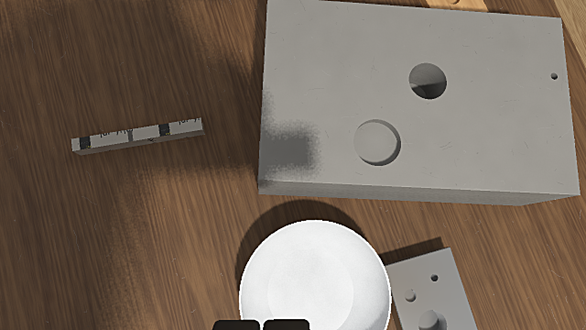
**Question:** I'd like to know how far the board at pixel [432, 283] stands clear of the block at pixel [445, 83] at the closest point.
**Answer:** 0.034m

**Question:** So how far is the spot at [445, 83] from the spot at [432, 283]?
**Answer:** 0.140m

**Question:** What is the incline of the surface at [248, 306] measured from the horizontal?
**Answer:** 64°

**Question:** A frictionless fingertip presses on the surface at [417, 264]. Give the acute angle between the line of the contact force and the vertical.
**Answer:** 0°

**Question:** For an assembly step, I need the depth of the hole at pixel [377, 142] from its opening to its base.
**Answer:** 0.007m

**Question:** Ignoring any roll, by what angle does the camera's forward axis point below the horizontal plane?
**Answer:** 78°

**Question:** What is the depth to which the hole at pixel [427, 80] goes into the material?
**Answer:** 0.034m

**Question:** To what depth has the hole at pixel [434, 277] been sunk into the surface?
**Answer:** 0.006m

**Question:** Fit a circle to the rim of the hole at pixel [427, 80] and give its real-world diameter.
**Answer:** 0.026m

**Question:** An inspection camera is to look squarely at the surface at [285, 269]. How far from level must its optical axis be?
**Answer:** 90°

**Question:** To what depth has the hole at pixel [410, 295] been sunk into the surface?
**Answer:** 0.003m

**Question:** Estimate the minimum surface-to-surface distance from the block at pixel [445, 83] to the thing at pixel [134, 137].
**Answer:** 0.044m

